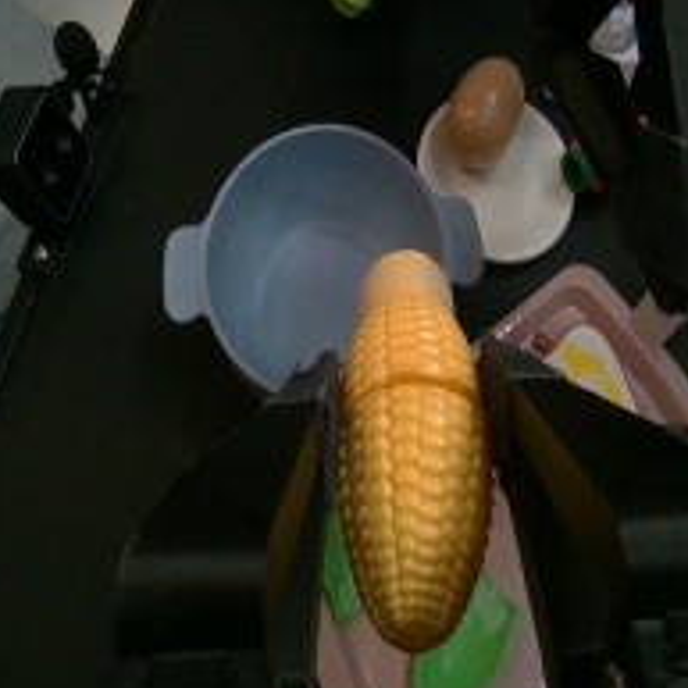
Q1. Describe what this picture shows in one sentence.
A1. A black gripper holds a toy corn cob near a blue-grey bowl on a dark surface, with a brown egg on a white saucer and pink dishware nearby.

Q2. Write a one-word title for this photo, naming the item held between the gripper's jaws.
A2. Corn

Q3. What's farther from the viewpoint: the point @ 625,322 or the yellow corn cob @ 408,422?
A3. point @ 625,322

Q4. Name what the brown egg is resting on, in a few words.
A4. a white saucer

